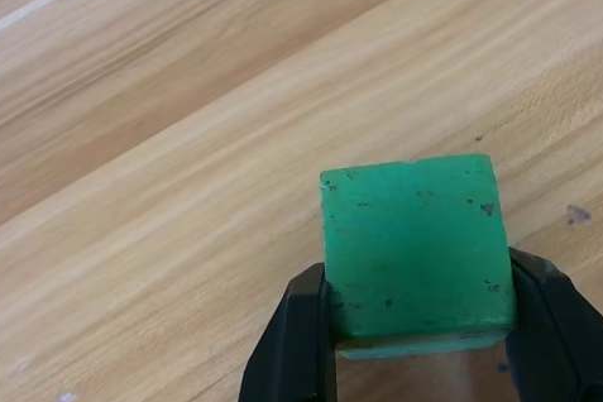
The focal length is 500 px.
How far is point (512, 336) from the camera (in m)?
0.110
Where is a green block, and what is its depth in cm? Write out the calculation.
Pixel: (415, 253)
Edges: (325, 268), (507, 247)
Span in the image = √((507 - 325)² + (268 - 247)²) = 183 px
Actual span ≈ 3.9 cm
Depth = focal length × actual span / span in the image = 500 × 3.9 / 183 = 10.7 cm
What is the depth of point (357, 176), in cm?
11.3
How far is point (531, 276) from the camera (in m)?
0.102
